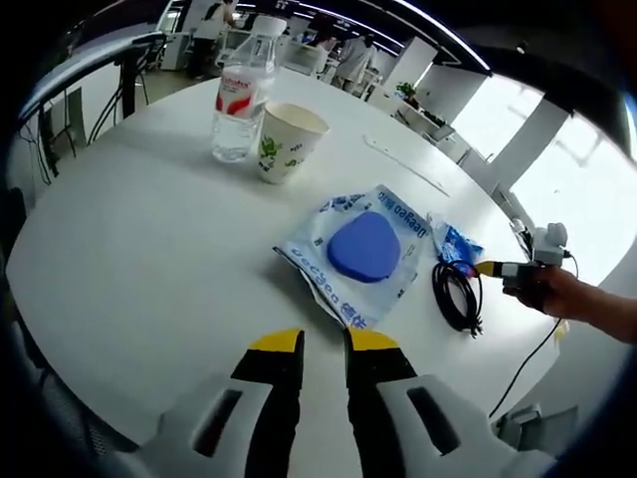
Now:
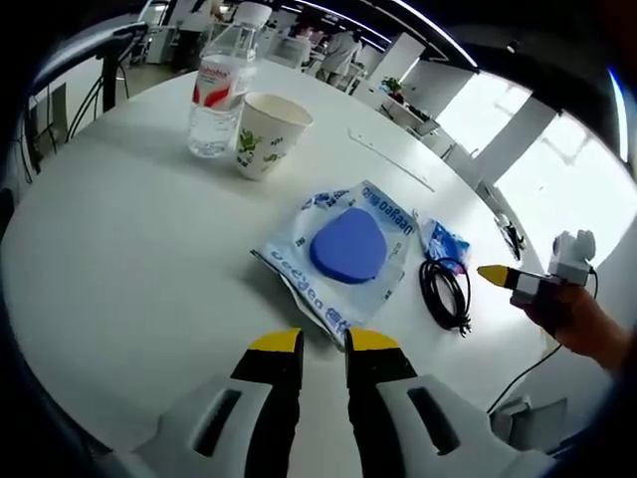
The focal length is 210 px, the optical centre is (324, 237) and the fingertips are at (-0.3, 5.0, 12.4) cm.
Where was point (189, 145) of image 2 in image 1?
[212, 151]
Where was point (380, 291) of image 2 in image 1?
[393, 290]
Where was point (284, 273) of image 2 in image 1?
[303, 268]
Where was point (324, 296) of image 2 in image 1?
[340, 291]
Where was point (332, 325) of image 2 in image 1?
[347, 319]
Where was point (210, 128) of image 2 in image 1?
[233, 135]
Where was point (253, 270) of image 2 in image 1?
[274, 265]
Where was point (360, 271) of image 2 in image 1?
[375, 270]
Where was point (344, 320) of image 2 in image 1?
[358, 315]
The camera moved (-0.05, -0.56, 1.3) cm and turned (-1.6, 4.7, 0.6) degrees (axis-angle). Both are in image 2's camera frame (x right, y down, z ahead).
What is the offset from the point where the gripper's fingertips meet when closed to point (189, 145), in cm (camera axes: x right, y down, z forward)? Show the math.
Match in image 1: (212, 151)
Lens distortion: too large to triangulate
Depth by eye ≈ 18.9 cm
Right of the camera ≈ -15.6 cm
Down from the camera ≈ -10.6 cm
From the fingertips = (right, down, depth) − fingertips = (-15.6, -10.6, 18.9) − (-0.3, 5.0, 12.4) = (-15.3, -15.6, 6.5) cm
Between the fingers? no
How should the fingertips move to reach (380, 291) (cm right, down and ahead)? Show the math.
Match in image 1: (393, 290)
Lens distortion: small
Corrected for the turn = (393, 290) rotated by (1.6, -4.7, -0.6) degrees = (374, 282)
Disparity in y = 282 − 291 = -9 px, too small to triangulate
Depth by eye ≈ 20.6 cm
Right of the camera ≈ 5.8 cm
Down from the camera ≈ 5.5 cm
From the fingertips = (right, down, depth) − fingertips = (5.8, 5.5, 20.6) − (-0.3, 5.0, 12.4) = (6.1, 0.5, 8.2) cm
Between the fingers? no
